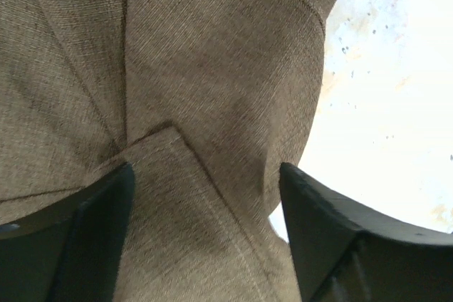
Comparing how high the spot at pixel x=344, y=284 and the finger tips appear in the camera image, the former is lower.
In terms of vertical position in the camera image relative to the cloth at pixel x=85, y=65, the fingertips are further down.
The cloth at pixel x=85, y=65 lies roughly 7.8 centimeters from the fingertips.
